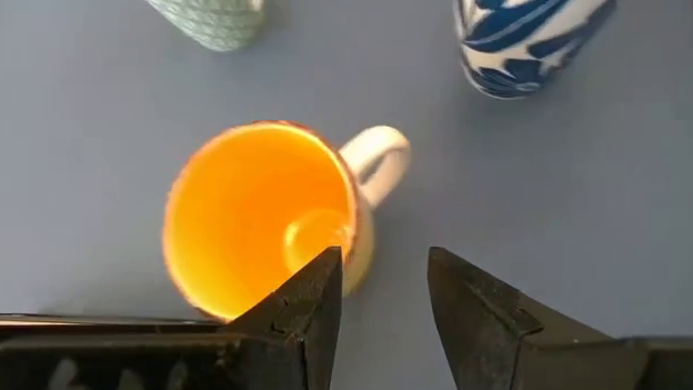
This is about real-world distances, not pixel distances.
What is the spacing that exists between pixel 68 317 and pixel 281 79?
240 millimetres

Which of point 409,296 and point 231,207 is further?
point 409,296

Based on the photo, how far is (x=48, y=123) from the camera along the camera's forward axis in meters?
0.326

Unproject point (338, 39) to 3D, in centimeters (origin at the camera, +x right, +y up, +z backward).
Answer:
(-0.6, 12.1, -28.0)

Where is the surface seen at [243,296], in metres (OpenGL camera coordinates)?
(-0.047, -0.046, -0.165)

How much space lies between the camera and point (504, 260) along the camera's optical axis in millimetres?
214

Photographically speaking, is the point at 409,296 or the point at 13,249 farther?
the point at 13,249

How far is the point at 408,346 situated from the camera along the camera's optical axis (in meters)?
0.213

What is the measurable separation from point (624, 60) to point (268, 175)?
23.8cm

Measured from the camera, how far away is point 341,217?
23.0cm

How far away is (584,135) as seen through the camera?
0.222 m

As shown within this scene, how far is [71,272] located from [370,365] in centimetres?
24.0

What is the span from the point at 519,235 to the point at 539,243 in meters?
0.012

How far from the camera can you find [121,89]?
0.317 metres

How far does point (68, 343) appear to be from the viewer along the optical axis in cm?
3.5

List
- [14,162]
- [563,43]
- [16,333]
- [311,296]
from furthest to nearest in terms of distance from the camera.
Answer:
1. [14,162]
2. [16,333]
3. [563,43]
4. [311,296]

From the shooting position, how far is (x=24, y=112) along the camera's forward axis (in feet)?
1.103

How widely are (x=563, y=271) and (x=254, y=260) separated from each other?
0.581 ft

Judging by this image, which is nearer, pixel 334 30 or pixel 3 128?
pixel 334 30

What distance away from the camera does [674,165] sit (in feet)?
0.678

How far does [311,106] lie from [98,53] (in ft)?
0.731

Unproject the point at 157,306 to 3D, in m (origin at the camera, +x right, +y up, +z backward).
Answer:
(-0.134, -0.079, -0.255)

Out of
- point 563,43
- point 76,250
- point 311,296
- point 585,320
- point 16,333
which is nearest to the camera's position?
point 311,296
